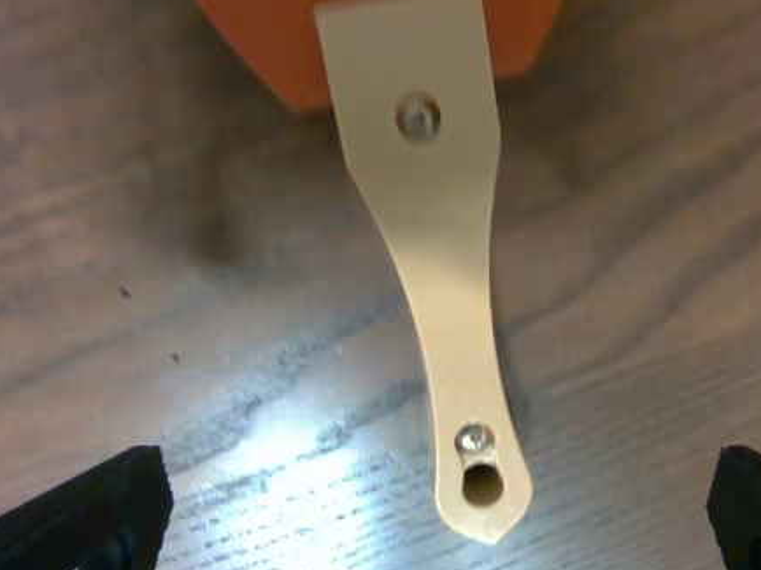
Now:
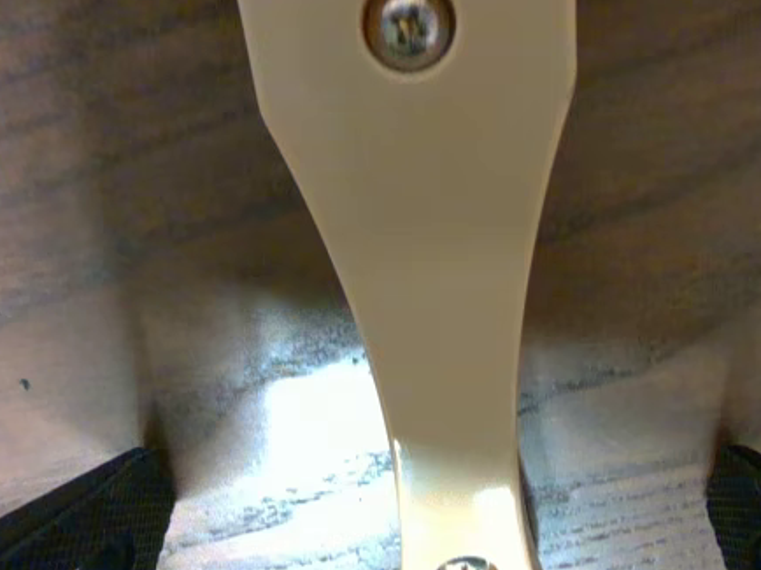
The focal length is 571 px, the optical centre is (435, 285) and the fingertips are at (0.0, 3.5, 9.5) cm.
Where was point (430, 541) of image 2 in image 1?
[447, 414]
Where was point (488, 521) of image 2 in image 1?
[485, 387]
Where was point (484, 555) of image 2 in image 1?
[484, 420]
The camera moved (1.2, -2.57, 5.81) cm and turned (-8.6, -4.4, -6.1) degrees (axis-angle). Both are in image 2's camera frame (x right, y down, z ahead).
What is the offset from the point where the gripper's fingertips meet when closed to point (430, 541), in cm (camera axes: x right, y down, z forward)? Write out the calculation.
Same point in image 1: (447, 414)
Lens distortion: small
Corrected for the turn = (447, 414) rotated by (8.6, 4.4, 6.1) degrees = (481, 330)
Shift in y = 330 − 541 = -211 px
Pixels from centre = 330 − 285 = 45 px
Depth = (focal length × move down − pixels from centre × move ahead) ÷ shift = (571 × (-2.57) − 45 × 5.81) ÷ (-211) = (-1467.47 − 261.45) ÷ (-211) = -1728.92 ÷ (-211) = 8.2 cm
Right of the camera = (x − centre x) × depth ÷ focal length = (430 − 435) × 8.2 ÷ 571 = -0.1 cm
Down from the camera = (y − centre y) × depth ÷ focal length = (541 − 285) × 8.2 ÷ 571 = 3.7 cm
Offset = (right, down, depth) − fingertips = (-0.1, 3.7, 8.2) − (0.0, 3.5, 9.5) = (-0.1, 0.2, -1.3) cm
Is that point where the fingertips would close? yes
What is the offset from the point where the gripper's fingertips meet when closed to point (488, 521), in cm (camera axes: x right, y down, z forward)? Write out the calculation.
Same point in image 1: (485, 387)
Lens distortion: small
Corrected for the turn = (485, 387) rotated by (8.6, 4.4, 6.1) degrees = (522, 308)
Shift in y = 308 − 521 = -213 px
Pixels from centre = 308 − 285 = 23 px
Depth = (focal length × move down − pixels from centre × move ahead) ÷ shift = (571 × (-2.57) − 23 × 5.81) ÷ (-213) = (-1467.47 − 133.63) ÷ (-213) = -1601.1 ÷ (-213) = 7.5 cm
Right of the camera = (x − centre x) × depth ÷ focal length = (488 − 435) × 7.5 ÷ 571 = 0.7 cm
Down from the camera = (y − centre y) × depth ÷ focal length = (521 − 285) × 7.5 ÷ 571 = 3.1 cm
Offset = (right, down, depth) − fingertips = (0.7, 3.1, 7.5) − (0.0, 3.5, 9.5) = (0.7, -0.4, -2.0) cm
Is that point where the fingertips would close? maybe
